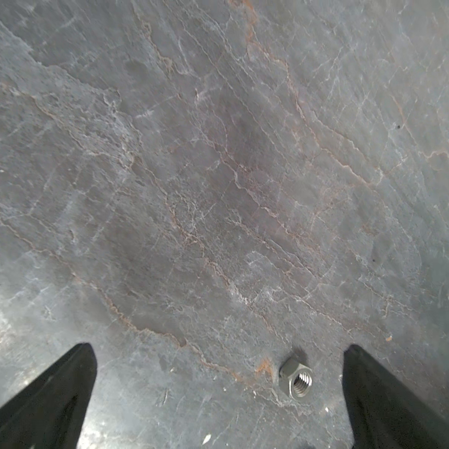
Prompt: I'm about to grab the nut at 294,373. How wide is it in centimeters?
Response: 2.8cm

Prompt: In this picture, how far from the camera is the nut at 294,373 in centimeters?
Response: 18.6cm

